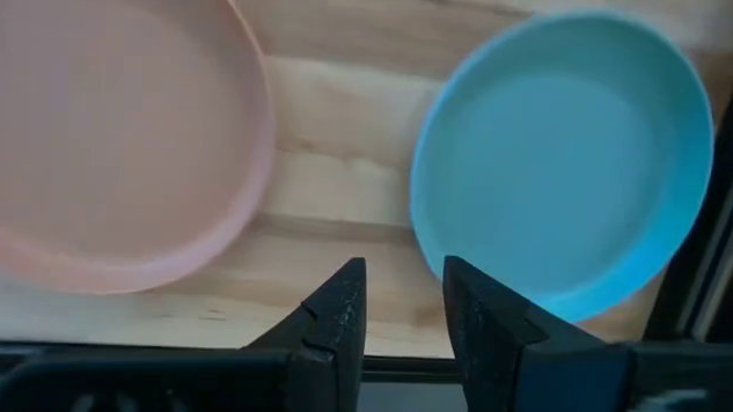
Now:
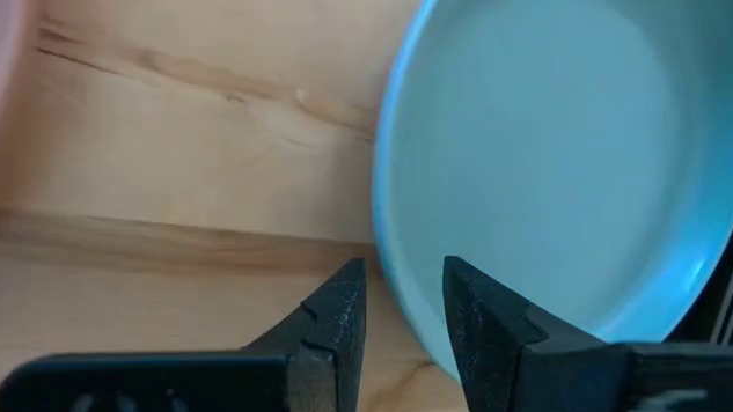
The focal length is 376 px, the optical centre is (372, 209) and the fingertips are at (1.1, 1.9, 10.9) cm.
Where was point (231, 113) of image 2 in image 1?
[341, 166]
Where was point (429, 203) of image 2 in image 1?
[443, 206]
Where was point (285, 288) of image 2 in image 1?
[367, 248]
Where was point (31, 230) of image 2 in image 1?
[273, 222]
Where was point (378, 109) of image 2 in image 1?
[412, 159]
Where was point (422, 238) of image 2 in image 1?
[441, 228]
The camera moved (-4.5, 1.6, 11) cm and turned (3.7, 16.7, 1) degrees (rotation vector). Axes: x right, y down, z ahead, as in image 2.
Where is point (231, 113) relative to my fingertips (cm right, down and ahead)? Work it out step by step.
In image 1: (341, 166)
Lens distortion: small
Corrected for the turn = (341, 166) rotated by (-3.7, -16.7, -1) degrees = (224, 190)
Disparity in y = 190 - 113 = 77 px
Pixels from centre = 190 - 209 = -19 px
Depth = (focal length * move down - pixels from centre * move ahead) / disparity = (376 * 1.6 - (-19) * 11) / 77 = (601.6 - (-209)) / 77 = 810.6 / 77 = 10.5 cm
Right of the camera = (x - centre x) * depth / focal length = (231 - 372) * 10.5 / 376 = -3.9 cm
Down from the camera = (y - centre y) * depth / focal length = (113 - 209) * 10.5 / 376 = -2.7 cm
From the fingertips = (right, down, depth) - fingertips = (-3.9, -2.7, 10.5) - (1.1, 1.9, 10.9) = (-5.0, -4.6, -0.4) cm
Is that point where the fingertips would close? no
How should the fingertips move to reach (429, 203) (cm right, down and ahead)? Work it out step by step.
In image 1: (443, 206)
Lens distortion: small
Corrected for the turn = (443, 206) rotated by (-3.7, -16.7, -1) degrees = (333, 230)
Disparity in x = 333 - 429 = -96 px
Pixels from centre = 333 - 372 = -39 px
Depth = (focal length * move right - pixels from centre * move ahead) / disparity = (376 * (-4.5) - (-39) * 11) / (-96) = (-1692 - (-429)) / (-96) = -1263 / (-96) = 13.2 cm
Right of the camera = (x - centre x) * depth / focal length = (429 - 372) * 13.2 / 376 = 2.0 cm
Down from the camera = (y - centre y) * depth / focal length = (203 - 209) * 13.2 / 376 = -0.2 cm
From the fingertips = (right, down, depth) - fingertips = (2.0, -0.2, 13.2) - (1.1, 1.9, 10.9) = (0.9, -2.1, 2.3) cm
Is that point where the fingertips would close? no
